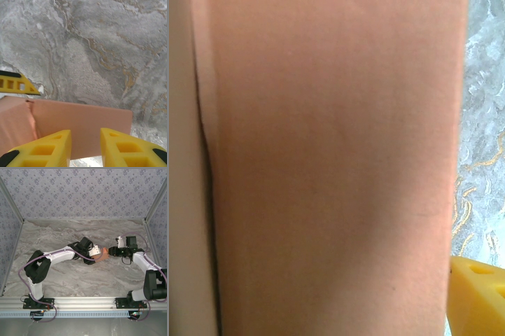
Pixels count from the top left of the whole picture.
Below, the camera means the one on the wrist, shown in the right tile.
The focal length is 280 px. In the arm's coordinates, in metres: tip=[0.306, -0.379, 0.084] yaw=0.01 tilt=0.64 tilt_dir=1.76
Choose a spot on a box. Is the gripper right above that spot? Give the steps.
Box: at (331, 175)
Where the gripper would land: (352, 271)
Gap right in the image ≈ 0.001 m
Gap up in the image ≈ 0.027 m
Image right, in the arm's axes = (cos(yaw), sin(yaw)) = (cos(0.01), sin(0.01)) = (1.000, 0.010)
Image up, in the arm's axes = (-sin(yaw), cos(yaw)) = (-0.010, 1.000)
Move = gap right × image right + gap up × image up = 0.001 × (1.000, 0.010) + 0.027 × (-0.010, 1.000) = (0.001, 0.027) m
New position = tip + move = (0.306, -0.379) + (0.001, 0.027) = (0.307, -0.352) m
Length of the move = √(0.001² + 0.027²) = 0.027 m
Lined up (within 0.02 m)? 0.027 ≥ 0.02, so no
